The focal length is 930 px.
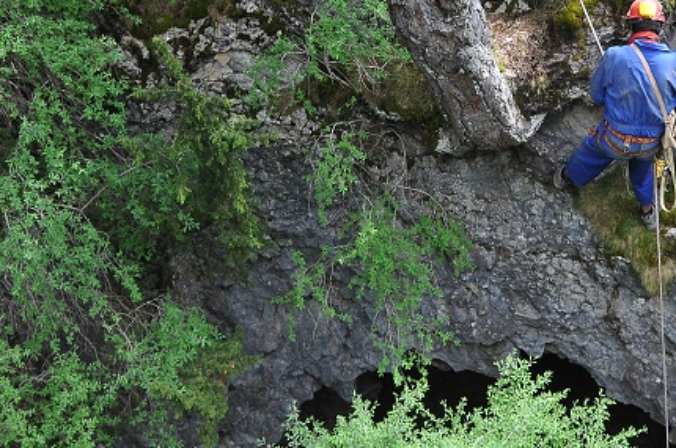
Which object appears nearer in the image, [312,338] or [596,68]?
[596,68]

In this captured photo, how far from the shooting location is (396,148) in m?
8.30

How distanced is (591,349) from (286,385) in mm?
2848

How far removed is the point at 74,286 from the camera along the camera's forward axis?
8133 mm

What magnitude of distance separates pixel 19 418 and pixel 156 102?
2.82 m

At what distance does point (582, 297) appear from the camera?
794 cm

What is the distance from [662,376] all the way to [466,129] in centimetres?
267

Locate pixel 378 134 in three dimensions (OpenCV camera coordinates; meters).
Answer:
(0.37, -0.80, 8.31)

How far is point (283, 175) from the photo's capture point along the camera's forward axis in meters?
8.51

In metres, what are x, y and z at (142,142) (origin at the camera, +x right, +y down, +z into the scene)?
(-1.56, -0.69, 8.04)

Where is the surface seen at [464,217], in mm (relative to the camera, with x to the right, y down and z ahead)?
(1133, -58, 8241)

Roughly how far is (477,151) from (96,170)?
317 centimetres

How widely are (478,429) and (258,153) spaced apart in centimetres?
314

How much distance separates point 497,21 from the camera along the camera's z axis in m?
8.10

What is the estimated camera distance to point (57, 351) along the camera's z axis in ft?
26.1

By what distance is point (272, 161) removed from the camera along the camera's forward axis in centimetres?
846

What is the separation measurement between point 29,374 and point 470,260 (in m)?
3.71

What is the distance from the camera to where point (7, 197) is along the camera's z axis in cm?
779

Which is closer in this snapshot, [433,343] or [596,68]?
[596,68]

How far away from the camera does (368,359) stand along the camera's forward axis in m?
8.75
